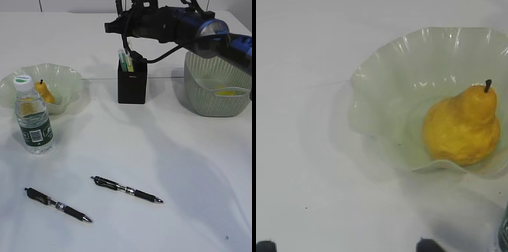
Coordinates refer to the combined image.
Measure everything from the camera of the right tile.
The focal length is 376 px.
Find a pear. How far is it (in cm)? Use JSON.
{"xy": [461, 126], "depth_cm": 34.9}
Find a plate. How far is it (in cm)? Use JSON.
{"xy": [398, 64], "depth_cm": 45.8}
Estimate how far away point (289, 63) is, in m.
0.55
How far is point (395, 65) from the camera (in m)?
0.46
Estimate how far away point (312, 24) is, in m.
0.60
